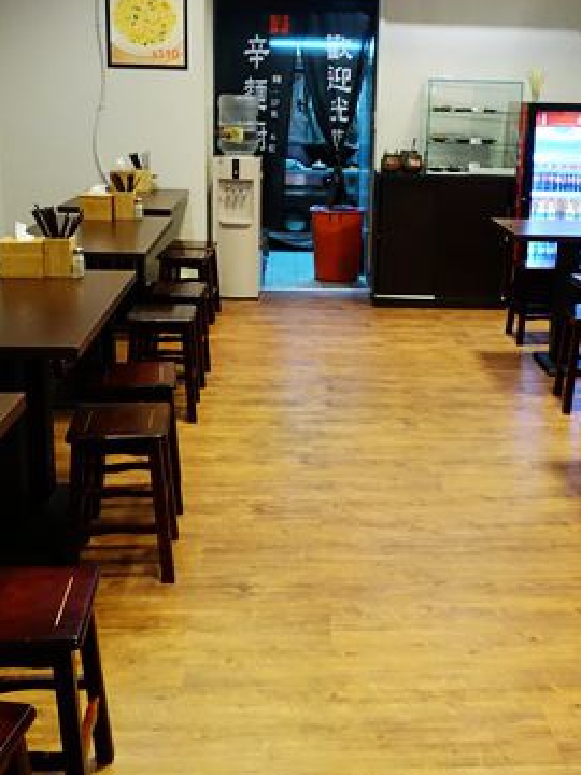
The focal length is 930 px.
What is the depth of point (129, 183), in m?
5.894
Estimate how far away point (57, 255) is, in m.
3.333
